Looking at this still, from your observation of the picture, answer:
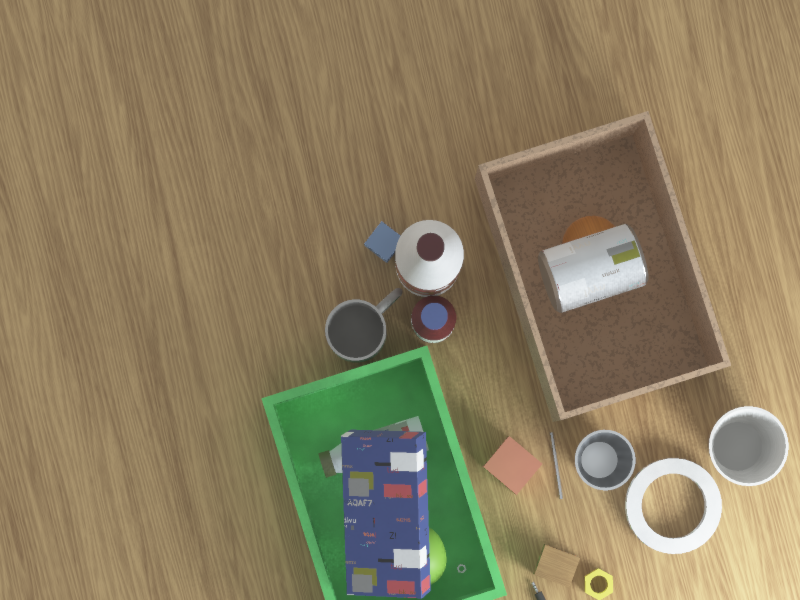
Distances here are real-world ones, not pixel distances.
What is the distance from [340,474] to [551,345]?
0.290 metres

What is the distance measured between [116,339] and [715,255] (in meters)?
0.711

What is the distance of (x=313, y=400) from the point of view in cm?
341.4

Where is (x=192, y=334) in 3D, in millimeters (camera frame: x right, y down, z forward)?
(-244, 41, 3421)

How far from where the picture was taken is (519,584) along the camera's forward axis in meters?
3.406

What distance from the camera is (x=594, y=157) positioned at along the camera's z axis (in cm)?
343.0

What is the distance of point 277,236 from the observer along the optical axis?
3.428m

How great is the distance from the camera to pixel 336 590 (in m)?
3.403

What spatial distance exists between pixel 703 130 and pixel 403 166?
356mm

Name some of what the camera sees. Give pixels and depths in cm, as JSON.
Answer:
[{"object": "nut", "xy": [605, 591], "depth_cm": 338.9}]

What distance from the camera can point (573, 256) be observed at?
10.767ft

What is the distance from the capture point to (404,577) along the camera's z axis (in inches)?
129.79

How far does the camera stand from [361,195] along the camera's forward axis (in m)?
3.430

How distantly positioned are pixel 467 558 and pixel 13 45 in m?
0.807

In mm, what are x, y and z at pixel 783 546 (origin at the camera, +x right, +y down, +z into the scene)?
(449, 289, 3409)
